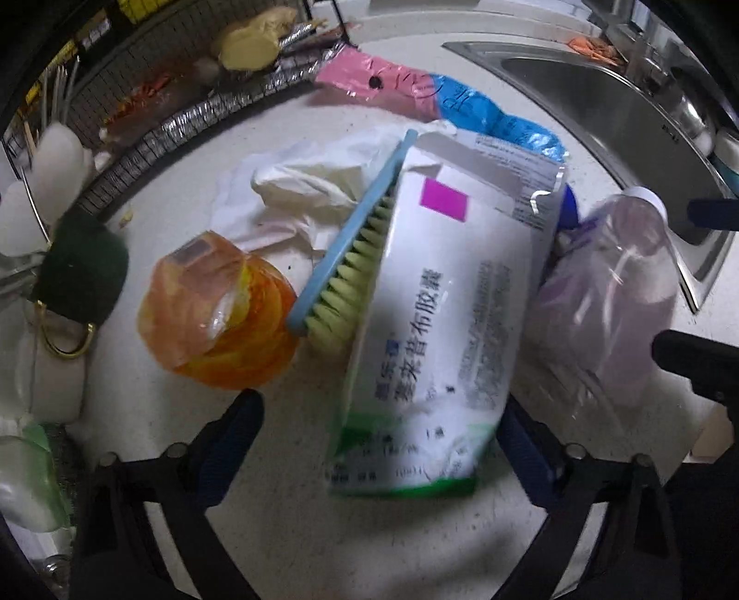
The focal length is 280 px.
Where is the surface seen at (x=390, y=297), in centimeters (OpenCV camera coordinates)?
(0.5, -0.4, 8.5)

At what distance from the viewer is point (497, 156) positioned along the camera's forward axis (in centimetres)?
11.6

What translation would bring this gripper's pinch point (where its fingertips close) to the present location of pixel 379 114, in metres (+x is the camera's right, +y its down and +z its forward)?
(0.006, -0.186, 0.049)

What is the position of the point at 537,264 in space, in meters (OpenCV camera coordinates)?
(0.074, -0.021, 0.111)

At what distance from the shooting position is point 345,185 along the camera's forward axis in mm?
112

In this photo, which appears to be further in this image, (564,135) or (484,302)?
(564,135)

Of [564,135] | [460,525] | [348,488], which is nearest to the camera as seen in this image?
[348,488]

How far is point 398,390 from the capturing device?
0.269 feet

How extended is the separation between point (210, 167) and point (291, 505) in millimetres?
246

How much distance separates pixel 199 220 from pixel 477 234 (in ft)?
0.594

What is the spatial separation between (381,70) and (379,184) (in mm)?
153

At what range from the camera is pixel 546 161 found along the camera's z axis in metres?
0.110

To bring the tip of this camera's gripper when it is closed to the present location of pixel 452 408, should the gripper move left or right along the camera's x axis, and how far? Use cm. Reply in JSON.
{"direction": "right", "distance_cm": 2.6}

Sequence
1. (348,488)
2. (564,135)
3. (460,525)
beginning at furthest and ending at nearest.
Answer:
(564,135)
(460,525)
(348,488)

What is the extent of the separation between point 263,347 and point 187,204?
163mm

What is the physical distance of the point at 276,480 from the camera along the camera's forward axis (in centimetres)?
11.3

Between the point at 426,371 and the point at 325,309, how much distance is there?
1.66 inches

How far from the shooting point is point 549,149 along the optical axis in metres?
0.131

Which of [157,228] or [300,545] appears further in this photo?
[157,228]

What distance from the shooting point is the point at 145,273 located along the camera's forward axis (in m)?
0.161

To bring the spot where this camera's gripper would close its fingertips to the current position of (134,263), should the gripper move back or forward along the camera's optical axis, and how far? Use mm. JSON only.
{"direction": "forward", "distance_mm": 36}

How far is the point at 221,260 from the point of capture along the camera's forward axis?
0.090m

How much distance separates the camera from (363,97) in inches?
6.97

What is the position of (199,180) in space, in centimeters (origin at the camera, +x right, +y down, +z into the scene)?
(-14.3, -10.7, 18.3)

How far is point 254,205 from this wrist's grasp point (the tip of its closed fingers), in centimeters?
12.3

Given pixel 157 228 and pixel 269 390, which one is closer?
pixel 269 390

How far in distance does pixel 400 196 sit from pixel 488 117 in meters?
0.124
